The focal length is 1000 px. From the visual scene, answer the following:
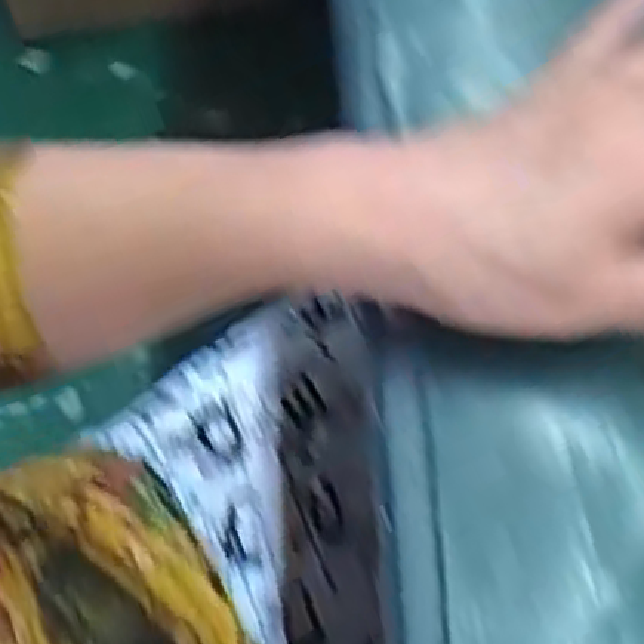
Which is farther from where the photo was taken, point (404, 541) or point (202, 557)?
point (202, 557)

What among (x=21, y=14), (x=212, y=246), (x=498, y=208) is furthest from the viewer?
(x=21, y=14)

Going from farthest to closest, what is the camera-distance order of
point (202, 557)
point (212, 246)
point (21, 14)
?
point (21, 14) > point (202, 557) > point (212, 246)

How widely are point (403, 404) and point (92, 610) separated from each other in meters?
0.13

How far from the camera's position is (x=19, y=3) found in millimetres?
1160

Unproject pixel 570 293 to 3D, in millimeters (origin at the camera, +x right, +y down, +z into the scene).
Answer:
(70, -8, 279)

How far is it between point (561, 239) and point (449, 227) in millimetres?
31

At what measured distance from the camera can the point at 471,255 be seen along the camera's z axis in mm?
277

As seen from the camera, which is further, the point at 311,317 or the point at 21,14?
the point at 21,14

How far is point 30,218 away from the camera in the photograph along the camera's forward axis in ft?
1.05

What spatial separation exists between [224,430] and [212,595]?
79mm

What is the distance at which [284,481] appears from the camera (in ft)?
1.56

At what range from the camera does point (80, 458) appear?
1.586ft

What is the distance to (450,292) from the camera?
0.927 feet

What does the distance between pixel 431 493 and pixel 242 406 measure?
203 millimetres

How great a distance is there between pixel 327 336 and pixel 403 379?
198mm

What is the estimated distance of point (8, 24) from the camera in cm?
120.9

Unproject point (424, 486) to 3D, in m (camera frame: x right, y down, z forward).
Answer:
(0.030, 0.047, 0.300)

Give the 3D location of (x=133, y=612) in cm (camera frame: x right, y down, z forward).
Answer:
(-6.2, 9.6, 35.6)

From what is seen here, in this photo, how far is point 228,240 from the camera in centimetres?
31.3

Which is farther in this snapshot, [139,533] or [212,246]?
[139,533]

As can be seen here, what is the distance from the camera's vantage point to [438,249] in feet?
0.91

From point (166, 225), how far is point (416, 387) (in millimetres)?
93
